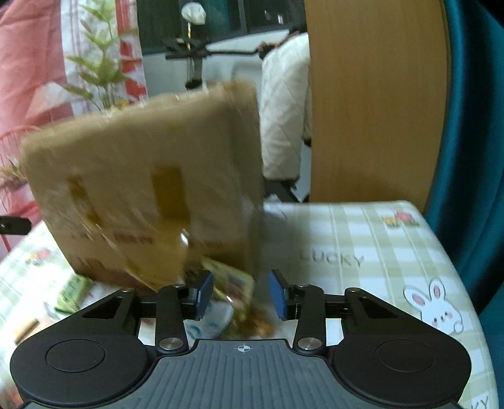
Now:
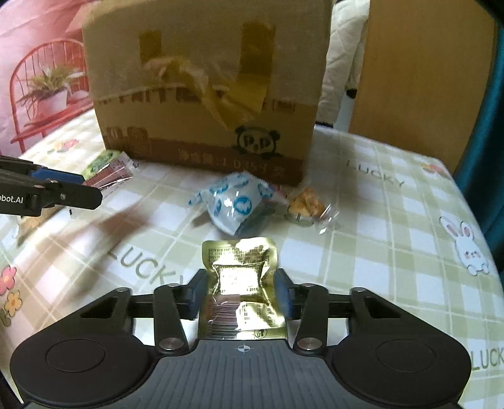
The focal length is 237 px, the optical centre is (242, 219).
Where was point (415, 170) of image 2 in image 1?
[377, 232]
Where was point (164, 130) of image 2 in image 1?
[116, 264]
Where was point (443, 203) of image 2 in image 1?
[408, 266]
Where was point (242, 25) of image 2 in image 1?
[148, 172]
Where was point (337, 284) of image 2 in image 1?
hidden
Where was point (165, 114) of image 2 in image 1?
[113, 252]
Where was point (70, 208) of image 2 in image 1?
hidden
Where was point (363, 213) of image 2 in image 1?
hidden
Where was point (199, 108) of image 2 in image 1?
[138, 249]
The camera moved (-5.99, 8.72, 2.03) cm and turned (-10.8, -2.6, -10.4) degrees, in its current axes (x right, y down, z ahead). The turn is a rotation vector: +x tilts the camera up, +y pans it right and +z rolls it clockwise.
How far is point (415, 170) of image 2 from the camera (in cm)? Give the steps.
Same point in image 1: (377, 232)
Lens distortion: too large to triangulate
Estimated depth ≈ 33.0 cm
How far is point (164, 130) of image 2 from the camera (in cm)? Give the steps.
Same point in image 1: (116, 264)
Lens distortion: too large to triangulate
Estimated depth ≈ 26.9 cm
